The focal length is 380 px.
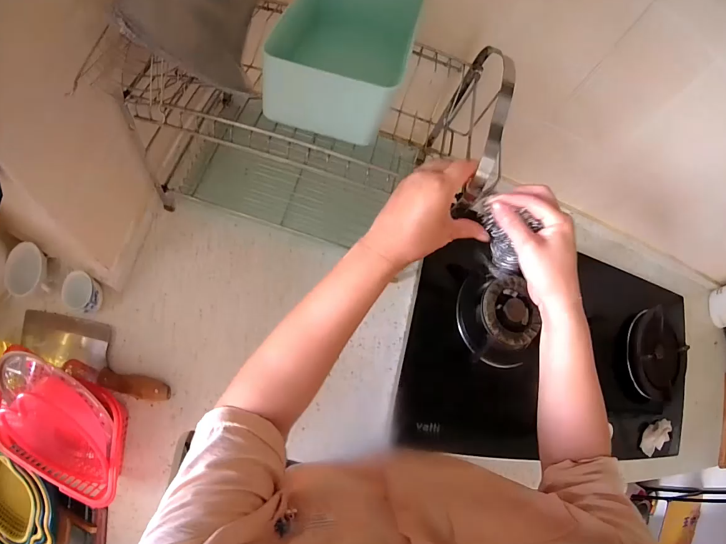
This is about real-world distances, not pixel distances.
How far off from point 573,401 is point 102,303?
65.8 cm

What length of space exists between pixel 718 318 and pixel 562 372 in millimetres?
1056

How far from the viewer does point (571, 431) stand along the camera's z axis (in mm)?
316

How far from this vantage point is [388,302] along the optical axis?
2.093 ft

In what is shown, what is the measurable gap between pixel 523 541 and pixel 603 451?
16.1 cm

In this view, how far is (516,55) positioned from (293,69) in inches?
19.36

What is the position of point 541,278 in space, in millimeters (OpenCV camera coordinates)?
(155, 8, 310)

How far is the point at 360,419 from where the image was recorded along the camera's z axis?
0.564 metres

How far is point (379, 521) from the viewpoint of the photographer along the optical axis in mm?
260

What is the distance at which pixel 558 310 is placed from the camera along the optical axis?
309mm

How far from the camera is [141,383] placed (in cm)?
48.8

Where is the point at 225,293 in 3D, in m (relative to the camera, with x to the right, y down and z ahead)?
(-0.216, 0.036, 0.573)

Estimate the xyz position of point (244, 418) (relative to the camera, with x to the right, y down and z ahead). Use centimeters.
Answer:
(-10.1, 12.4, 29.8)

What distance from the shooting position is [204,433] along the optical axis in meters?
0.284

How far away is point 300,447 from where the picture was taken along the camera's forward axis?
539 millimetres

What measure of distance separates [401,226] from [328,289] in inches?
3.23

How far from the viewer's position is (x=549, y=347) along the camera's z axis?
0.332 meters

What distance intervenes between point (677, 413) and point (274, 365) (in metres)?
1.029
